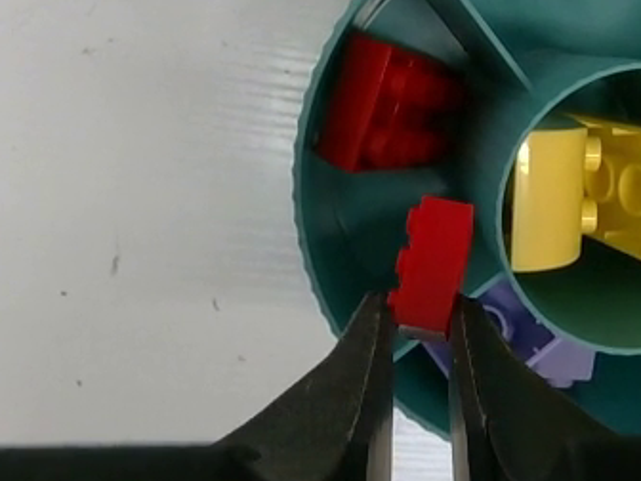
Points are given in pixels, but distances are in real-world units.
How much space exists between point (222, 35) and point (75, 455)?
0.779ft

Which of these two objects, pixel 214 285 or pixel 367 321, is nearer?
pixel 367 321

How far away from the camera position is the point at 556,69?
0.165m

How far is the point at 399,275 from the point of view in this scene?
13.4 cm

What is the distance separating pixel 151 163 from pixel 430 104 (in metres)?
0.117

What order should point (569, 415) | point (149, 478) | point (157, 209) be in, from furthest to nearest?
point (157, 209) > point (569, 415) > point (149, 478)

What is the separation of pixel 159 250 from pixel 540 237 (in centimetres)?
15.9

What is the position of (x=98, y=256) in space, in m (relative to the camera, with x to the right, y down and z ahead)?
(-0.078, 0.005, 0.283)

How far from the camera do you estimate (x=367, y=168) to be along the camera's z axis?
0.184 metres

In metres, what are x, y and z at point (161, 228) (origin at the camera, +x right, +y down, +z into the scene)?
(-0.056, -0.005, 0.279)

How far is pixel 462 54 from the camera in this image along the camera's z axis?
0.743 ft

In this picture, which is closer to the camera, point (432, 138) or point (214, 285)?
point (432, 138)

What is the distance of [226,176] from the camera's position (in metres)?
0.272

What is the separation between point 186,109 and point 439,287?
15.9cm

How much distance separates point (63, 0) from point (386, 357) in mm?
197

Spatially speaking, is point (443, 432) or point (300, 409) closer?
point (300, 409)

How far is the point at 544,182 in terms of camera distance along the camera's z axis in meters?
0.159

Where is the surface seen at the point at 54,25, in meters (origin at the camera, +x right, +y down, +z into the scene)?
(-0.088, -0.072, 0.263)

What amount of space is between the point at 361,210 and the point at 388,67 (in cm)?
6.3

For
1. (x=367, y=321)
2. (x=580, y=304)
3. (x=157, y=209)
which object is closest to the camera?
(x=367, y=321)

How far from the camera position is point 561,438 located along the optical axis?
2.98 inches

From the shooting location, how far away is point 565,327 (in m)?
0.154

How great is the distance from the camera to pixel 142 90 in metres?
0.266
